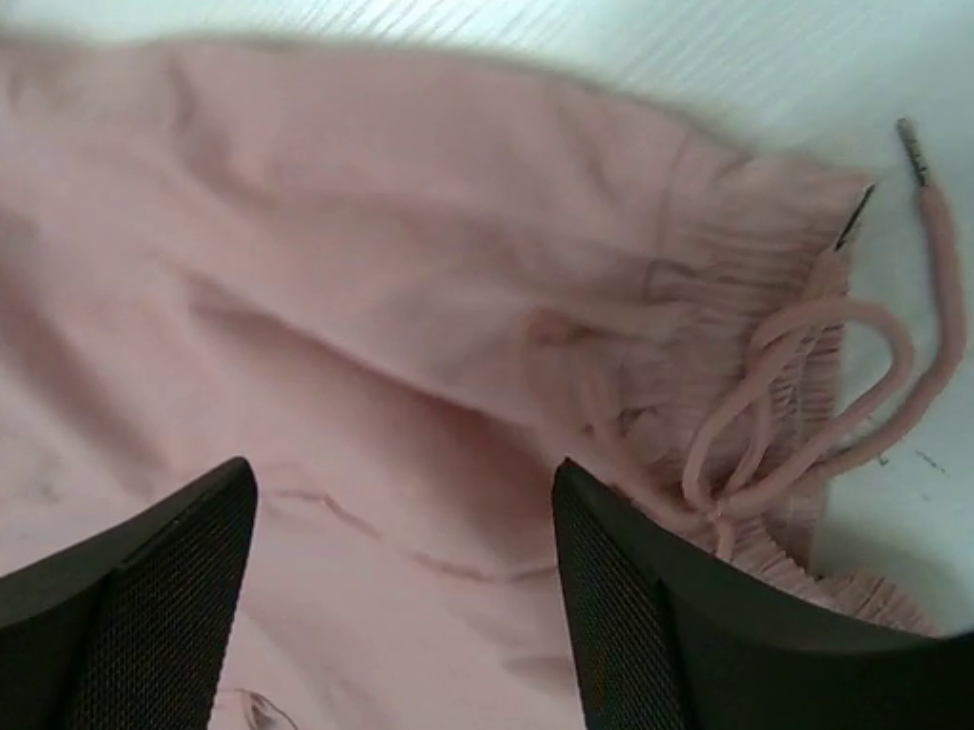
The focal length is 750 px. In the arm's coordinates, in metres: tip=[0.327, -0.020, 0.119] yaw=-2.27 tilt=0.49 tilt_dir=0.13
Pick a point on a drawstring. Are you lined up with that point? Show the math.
Drawstring: at (795, 326)
Spot straight below the gripper: (510, 315)
Offset right in the image ≈ 0.074 m
Offset up in the image ≈ 0.006 m
Image right, in the arm's axes = (cos(yaw), sin(yaw)) = (cos(-2.27), sin(-2.27)) = (-0.644, -0.765)
Image up, in the arm's axes = (-sin(yaw), cos(yaw)) = (0.765, -0.644)
Move = offset right × image right + offset up × image up = 0.074 × (-0.644, -0.765) + 0.006 × (0.765, -0.644) = (-0.043, -0.060) m
Target = tip + move = (0.327, -0.020) + (-0.043, -0.060) = (0.284, -0.080) m
Distance to move = √((-0.043)² + (-0.060)²) = 0.074 m
Lined up (within 0.02 m)? 0.074 ≥ 0.02, so no
